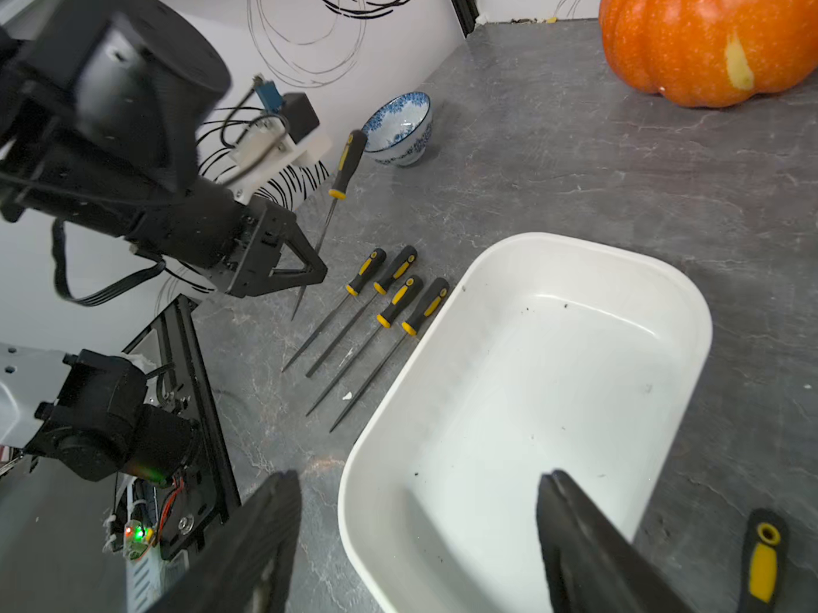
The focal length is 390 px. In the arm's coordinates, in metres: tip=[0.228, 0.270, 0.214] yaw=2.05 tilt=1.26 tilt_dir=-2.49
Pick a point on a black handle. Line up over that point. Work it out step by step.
Black handle: at (376, 259)
Where the gripper would land: (585, 591)
Error right in the picture ~ -0.156 m
Error up in the picture ~ 0.295 m
Picture right, in the arm's axes = (cos(yaw), sin(yaw)) = (cos(2.05), sin(2.05)) = (-0.461, 0.887)
Picture up, in the arm's axes = (-sin(yaw), cos(yaw)) = (-0.887, -0.461)
Move = error right * picture right + error up * picture up = -0.156 * (-0.461, 0.887) + 0.295 * (-0.887, -0.461) = (-0.190, -0.274) m
New position = tip + move = (0.228, 0.270) + (-0.190, -0.274) = (0.038, -0.004) m
Distance to move = sqrt((-0.190)**2 + (-0.274)**2) = 0.333 m
Lined up before the move (within 0.02 m)? 0.333 >= 0.02, so no
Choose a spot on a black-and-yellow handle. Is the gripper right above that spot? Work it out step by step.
Black-and-yellow handle: at (765, 534)
Where the gripper would land: (585, 591)
Error right in the picture ~ 0.096 m
Error up in the picture ~ 0.017 m
Picture right, in the arm's axes = (cos(yaw), sin(yaw)) = (cos(2.05), sin(2.05)) = (-0.461, 0.887)
Picture up, in the arm's axes = (-sin(yaw), cos(yaw)) = (-0.887, -0.461)
Move = error right * picture right + error up * picture up = 0.096 * (-0.461, 0.887) + 0.017 * (-0.887, -0.461) = (-0.059, 0.077) m
New position = tip + move = (0.228, 0.270) + (-0.059, 0.077) = (0.169, 0.347) m
Distance to move = sqrt((-0.059)**2 + 0.077**2) = 0.097 m
Lined up (within 0.02 m)? 0.097 >= 0.02, so no
